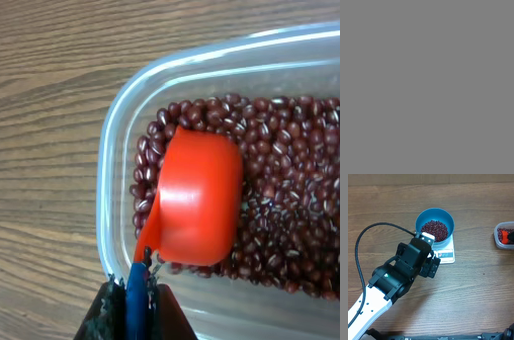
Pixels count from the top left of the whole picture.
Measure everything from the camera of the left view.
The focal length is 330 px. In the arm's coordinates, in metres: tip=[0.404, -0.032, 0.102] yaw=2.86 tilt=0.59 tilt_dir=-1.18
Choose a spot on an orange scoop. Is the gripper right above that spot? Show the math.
Orange scoop: pixel (198, 197)
Spot straight below the gripper: (192, 263)
Error right in the picture ≈ 0.004 m
Error up in the picture ≈ 0.028 m
Picture right, in the arm's axes = (cos(yaw), sin(yaw)) = (cos(2.86), sin(2.86)) = (-0.961, 0.278)
Picture up, in the arm's axes = (-sin(yaw), cos(yaw)) = (-0.278, -0.961)
Move = error right · picture right + error up · picture up = 0.004 · (-0.961, 0.278) + 0.028 · (-0.278, -0.961) = (-0.012, -0.026) m
New position = tip + move = (0.404, -0.032) + (-0.012, -0.026) = (0.392, -0.058) m
Length of the move = √((-0.012)² + (-0.026)²) = 0.029 m
Lined up (within 0.02 m)? 0.029 ≥ 0.02, so no
